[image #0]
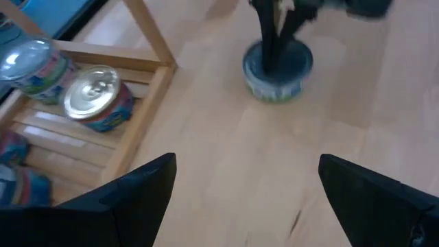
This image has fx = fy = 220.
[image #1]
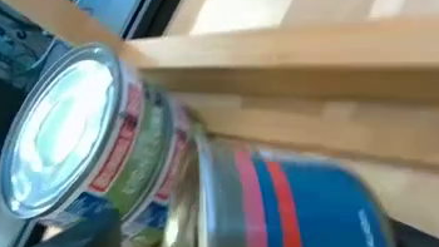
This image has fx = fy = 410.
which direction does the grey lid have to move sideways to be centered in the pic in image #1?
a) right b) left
a) right
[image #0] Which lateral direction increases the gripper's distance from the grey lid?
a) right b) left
a) right
